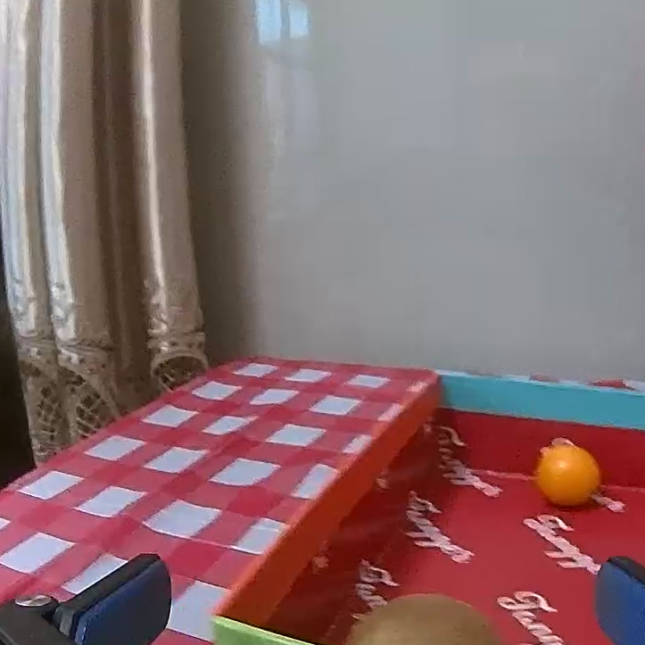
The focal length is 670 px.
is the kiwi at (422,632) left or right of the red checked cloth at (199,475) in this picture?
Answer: Right
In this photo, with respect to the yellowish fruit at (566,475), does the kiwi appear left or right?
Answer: Left
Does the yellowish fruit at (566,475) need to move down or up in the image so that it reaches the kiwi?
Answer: Down
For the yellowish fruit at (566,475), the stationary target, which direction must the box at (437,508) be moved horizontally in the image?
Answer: Right
